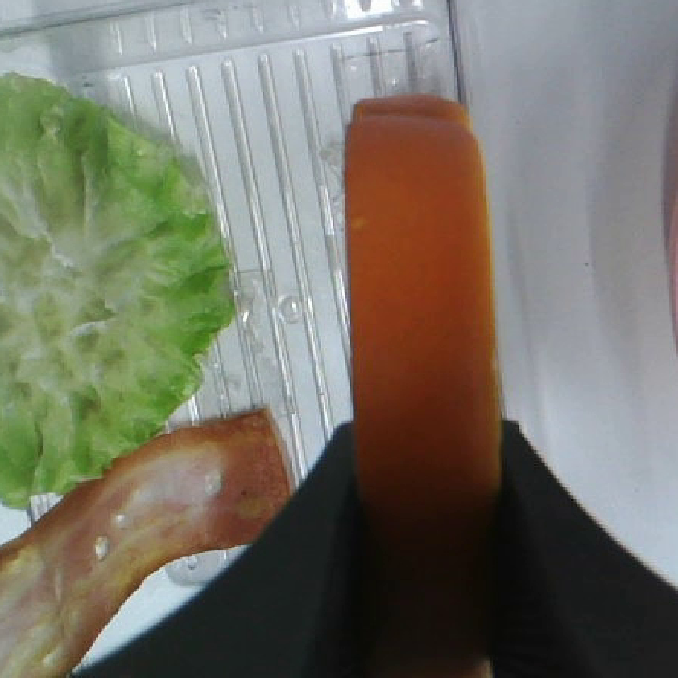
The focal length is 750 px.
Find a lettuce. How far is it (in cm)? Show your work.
Location: (83, 295)
Endpoints: (84, 100), (84, 478)
Span in pixels = 478 - 100 = 378 px
Actual span ≈ 11.0 cm
Depth = focal length * actual span / span in pixels = 750 * 11.0 / 378 = 21.8 cm
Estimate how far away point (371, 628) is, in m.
0.090
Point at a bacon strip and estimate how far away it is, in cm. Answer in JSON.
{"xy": [202, 487], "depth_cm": 24.9}
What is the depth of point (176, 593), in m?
0.264
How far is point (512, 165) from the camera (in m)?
0.224
